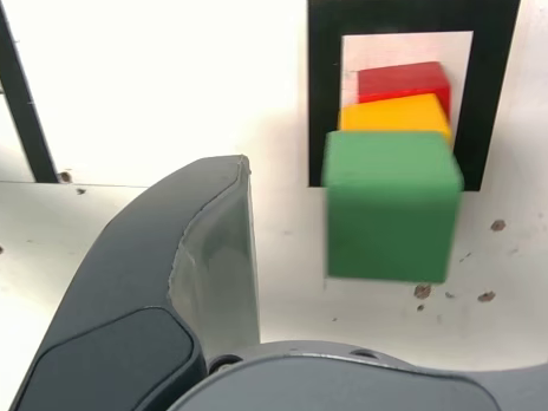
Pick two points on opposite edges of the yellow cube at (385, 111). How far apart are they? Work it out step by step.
Actual size ≈ 4.4 cm
Edge pixels: (345, 107), (447, 119)
Apparent size = √((447 - 345)² + (119 - 107)²) = 103 px
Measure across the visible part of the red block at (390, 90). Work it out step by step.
Actual size ≈ 3.9 cm
Edge pixels: (358, 90), (449, 90)
Apparent size = 449 - 358 = 91 px
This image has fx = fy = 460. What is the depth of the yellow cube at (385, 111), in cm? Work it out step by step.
Distance = focal length · actual size / apparent size = 460 · 4.4 / 103 = 19.7 cm
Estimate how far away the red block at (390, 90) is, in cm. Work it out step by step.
Distance = focal length · actual size / apparent size = 460 · 3.9 / 91 = 19.7 cm
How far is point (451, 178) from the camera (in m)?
0.135
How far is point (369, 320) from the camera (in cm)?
32.6
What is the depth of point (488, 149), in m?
0.247
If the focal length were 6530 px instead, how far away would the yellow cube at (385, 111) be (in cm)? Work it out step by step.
Distance = focal length · actual size / apparent size = 6530 · 4.4 / 103 = 279.0 cm
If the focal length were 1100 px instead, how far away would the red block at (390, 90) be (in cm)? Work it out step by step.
Distance = focal length · actual size / apparent size = 1100 · 3.9 / 91 = 47.1 cm
